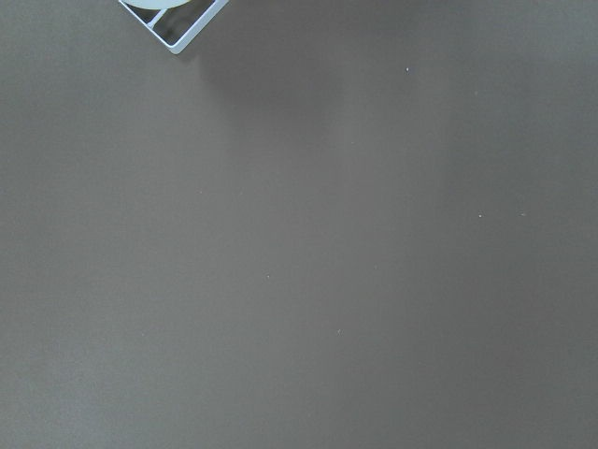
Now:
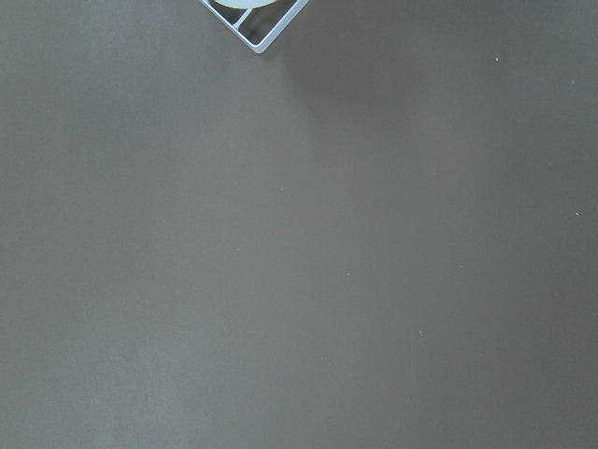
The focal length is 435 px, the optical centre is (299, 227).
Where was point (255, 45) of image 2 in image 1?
[171, 45]
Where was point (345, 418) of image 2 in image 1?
[266, 419]
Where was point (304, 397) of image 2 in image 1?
[225, 400]
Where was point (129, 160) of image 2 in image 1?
[37, 161]
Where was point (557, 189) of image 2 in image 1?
[462, 193]
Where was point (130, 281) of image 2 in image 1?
[39, 288]
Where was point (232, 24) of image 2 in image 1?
[146, 23]
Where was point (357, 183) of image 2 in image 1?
[276, 187]
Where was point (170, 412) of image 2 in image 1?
[85, 424]
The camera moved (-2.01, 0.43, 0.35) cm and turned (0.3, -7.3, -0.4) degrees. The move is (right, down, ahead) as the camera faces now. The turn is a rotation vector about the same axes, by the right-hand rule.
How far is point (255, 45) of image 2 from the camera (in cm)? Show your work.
Same point in image 1: (171, 45)
Lens distortion: small
Without the rotation = (171, 45) rotated by (-0.3, 7.3, 0.4) degrees = (231, 52)
Parallax in x = 231 - 255 = -24 px
Pixels from centre = 231 - 299 = -68 px
Depth = (focal length * move right - pixels from centre * move ahead) / parallax = (435 * (-2.01) - (-68) * 0.35) / (-24) = (-874.35 - (-23.8)) / (-24) = -850.55 / (-24) = 35.4 cm
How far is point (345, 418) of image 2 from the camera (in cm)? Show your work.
Same point in image 1: (266, 419)
Lens distortion: small
Without the rotation = (266, 419) rotated by (-0.3, 7.3, 0.4) degrees = (320, 421)
Parallax in x = 320 - 345 = -25 px
Pixels from centre = 320 - 299 = 21 px
Depth = (focal length * move right - pixels from centre * move ahead) / parallax = (435 * (-2.01) - 21 * 0.35) / (-25) = (-874.35 - 7.35) / (-25) = -881.7 / (-25) = 35.3 cm
